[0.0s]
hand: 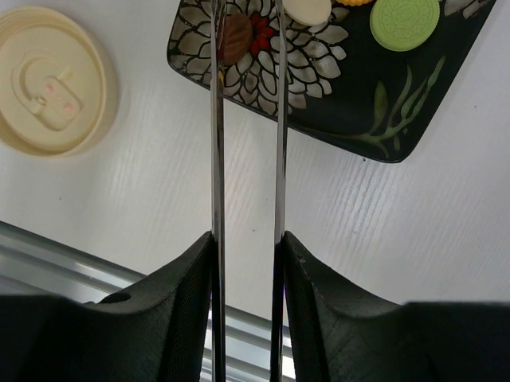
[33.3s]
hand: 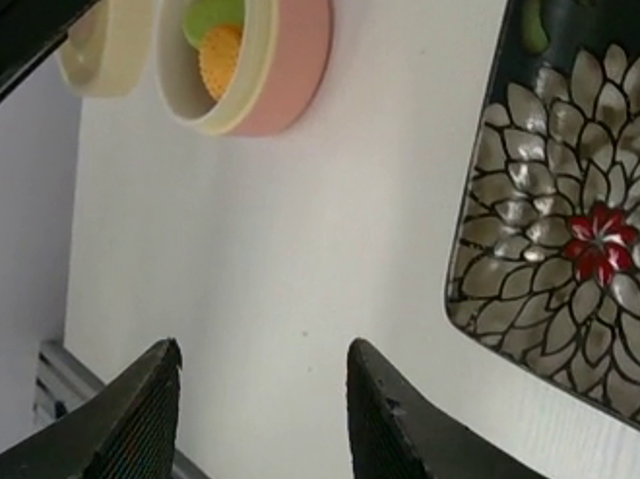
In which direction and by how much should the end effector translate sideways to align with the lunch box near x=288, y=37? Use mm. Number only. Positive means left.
-10
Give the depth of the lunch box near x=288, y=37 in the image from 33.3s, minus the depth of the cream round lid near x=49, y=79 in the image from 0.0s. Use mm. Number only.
142
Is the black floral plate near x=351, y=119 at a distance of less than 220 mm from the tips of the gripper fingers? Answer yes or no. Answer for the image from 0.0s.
yes
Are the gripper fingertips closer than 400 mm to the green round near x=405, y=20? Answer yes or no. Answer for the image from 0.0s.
yes
